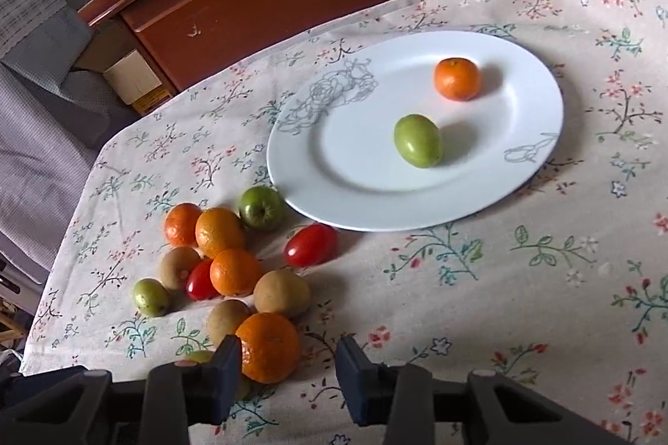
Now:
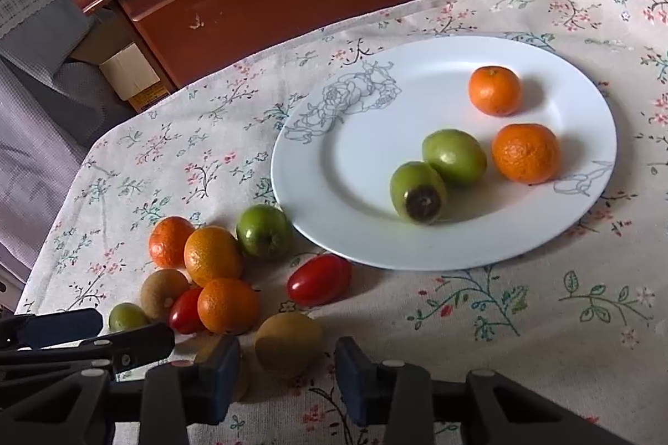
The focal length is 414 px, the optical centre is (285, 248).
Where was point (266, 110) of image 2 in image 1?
[261, 107]
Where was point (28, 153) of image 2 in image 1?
[39, 158]
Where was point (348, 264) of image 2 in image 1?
[333, 230]
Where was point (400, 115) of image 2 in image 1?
[377, 105]
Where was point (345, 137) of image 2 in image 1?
[330, 127]
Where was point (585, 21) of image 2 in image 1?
[546, 9]
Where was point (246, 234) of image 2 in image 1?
[246, 209]
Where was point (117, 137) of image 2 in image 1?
[125, 138]
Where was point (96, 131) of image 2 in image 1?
[103, 134]
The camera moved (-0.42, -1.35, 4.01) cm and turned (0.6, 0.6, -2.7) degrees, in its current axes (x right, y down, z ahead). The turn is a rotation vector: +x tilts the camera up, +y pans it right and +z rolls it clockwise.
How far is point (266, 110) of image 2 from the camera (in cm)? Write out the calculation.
Same point in image 1: (261, 107)
Lens distortion: too large to triangulate
Estimated depth ≈ 33.0 cm
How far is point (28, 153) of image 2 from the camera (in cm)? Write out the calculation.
Same point in image 1: (39, 158)
Lens distortion: too large to triangulate
Estimated depth ≈ 53.0 cm
